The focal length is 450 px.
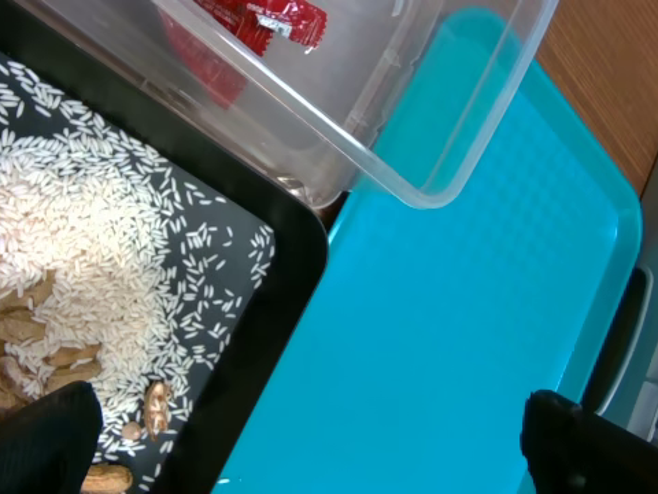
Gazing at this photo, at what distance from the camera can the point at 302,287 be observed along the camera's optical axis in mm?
229

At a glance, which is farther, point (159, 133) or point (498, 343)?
point (498, 343)

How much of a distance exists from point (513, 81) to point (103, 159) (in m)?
0.186

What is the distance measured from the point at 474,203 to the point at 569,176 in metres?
0.118

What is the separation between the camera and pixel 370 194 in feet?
0.927

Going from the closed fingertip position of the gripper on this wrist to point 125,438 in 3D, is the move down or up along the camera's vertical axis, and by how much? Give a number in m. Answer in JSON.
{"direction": "down", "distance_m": 0.061}

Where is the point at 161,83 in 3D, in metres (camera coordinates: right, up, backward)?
(-0.080, 0.078, -0.209)

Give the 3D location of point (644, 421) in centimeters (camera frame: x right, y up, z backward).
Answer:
(25.7, -14.2, -36.8)

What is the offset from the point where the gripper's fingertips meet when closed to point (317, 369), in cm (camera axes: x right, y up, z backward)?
(-0.3, -4.1, -17.7)

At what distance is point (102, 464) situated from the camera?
212 mm

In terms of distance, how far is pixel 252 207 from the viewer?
236mm

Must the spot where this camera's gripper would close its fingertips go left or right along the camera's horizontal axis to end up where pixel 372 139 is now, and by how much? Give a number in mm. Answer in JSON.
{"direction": "right", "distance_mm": 30}

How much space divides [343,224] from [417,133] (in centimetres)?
8.3

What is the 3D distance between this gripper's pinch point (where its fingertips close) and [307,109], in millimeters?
93

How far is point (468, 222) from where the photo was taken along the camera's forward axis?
33.0 cm

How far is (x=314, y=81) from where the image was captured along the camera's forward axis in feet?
0.837

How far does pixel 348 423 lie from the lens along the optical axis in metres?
0.287

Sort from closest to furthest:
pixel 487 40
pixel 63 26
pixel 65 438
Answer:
1. pixel 65 438
2. pixel 63 26
3. pixel 487 40

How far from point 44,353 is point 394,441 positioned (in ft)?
0.739

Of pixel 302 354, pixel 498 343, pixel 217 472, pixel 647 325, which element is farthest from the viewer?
pixel 647 325

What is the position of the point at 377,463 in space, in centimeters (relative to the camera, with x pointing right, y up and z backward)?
(3.3, -14.7, -30.3)

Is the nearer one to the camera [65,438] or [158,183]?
[65,438]

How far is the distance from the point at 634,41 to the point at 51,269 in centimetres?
51.8

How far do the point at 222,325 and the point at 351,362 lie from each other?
0.091 metres

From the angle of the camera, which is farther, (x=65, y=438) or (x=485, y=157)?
(x=485, y=157)

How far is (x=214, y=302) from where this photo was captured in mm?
236

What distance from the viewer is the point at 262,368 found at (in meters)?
0.223
